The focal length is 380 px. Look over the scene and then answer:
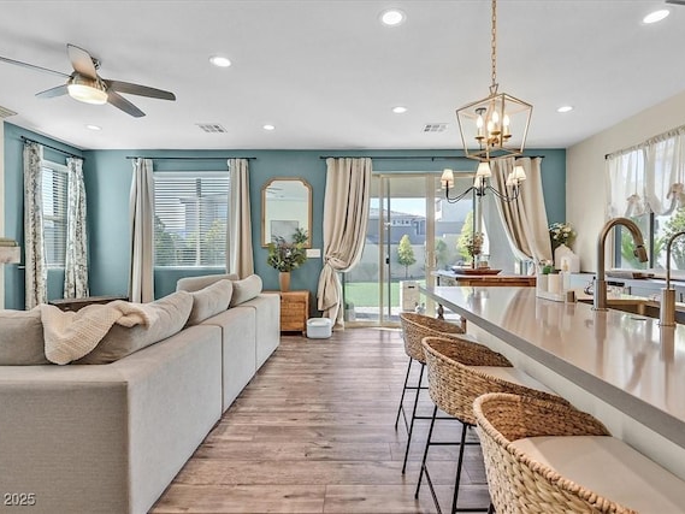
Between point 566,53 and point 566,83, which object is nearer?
point 566,53

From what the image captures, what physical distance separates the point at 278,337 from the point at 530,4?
3.84 m

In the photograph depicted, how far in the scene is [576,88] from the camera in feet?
11.4

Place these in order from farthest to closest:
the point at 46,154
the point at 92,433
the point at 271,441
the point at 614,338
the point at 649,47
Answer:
1. the point at 46,154
2. the point at 649,47
3. the point at 271,441
4. the point at 92,433
5. the point at 614,338

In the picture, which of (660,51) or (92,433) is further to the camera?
(660,51)

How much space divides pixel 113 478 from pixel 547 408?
1.60 metres

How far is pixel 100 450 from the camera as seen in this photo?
4.94 feet

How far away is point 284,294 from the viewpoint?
5.29 m

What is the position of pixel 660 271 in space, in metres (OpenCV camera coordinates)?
(3.29, 0.15, 3.84)

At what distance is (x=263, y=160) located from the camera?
19.1ft

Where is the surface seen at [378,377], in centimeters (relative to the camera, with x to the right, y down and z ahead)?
(33, 110, 345)

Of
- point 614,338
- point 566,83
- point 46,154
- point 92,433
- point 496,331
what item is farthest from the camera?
point 46,154

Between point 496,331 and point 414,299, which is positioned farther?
point 414,299

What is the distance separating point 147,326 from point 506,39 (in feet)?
9.65

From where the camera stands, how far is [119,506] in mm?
1519

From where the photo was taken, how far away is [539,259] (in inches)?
214

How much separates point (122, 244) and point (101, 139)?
5.17ft

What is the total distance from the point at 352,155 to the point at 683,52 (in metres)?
3.81

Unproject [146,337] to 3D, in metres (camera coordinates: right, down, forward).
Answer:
(-0.96, 0.40, 1.90)

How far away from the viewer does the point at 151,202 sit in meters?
5.80

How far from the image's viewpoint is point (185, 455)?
6.69 ft

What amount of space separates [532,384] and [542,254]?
14.9 feet

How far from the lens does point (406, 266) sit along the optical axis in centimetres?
578
